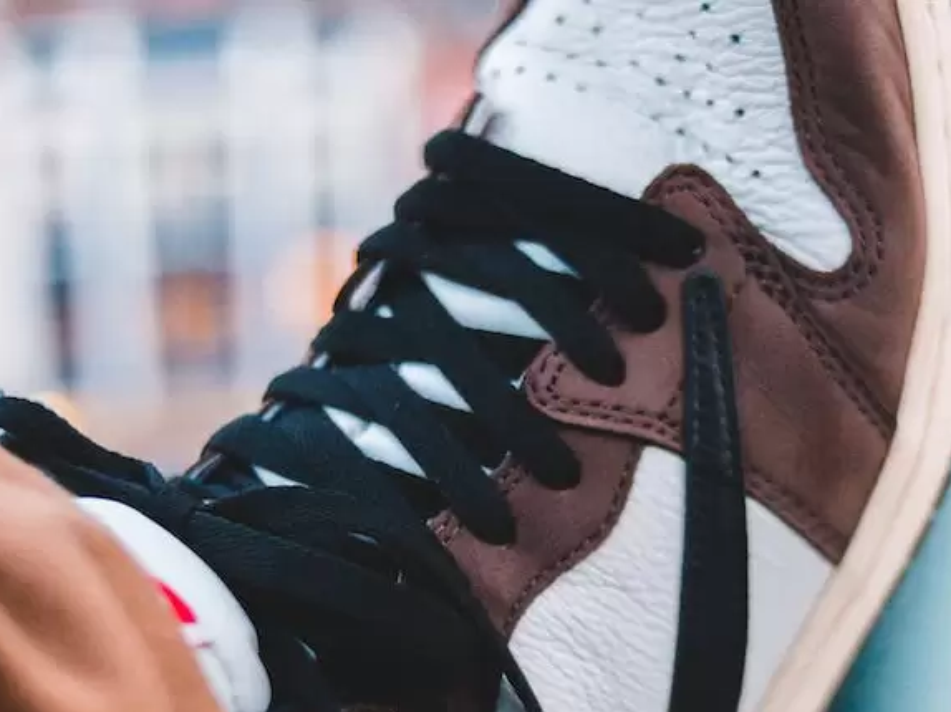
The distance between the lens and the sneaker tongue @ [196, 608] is 34 centimeters.
